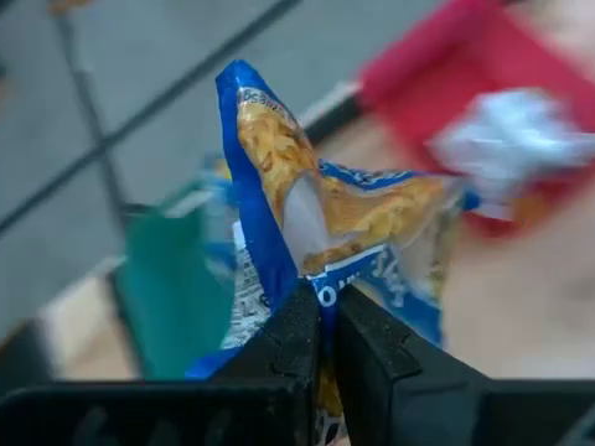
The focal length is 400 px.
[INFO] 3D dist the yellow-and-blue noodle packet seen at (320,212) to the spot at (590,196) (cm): 31.9
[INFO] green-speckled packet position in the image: No green-speckled packet in this image.
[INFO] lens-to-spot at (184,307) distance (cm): 36.9
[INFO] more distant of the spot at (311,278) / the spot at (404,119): spot at (404,119)
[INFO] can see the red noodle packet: False.
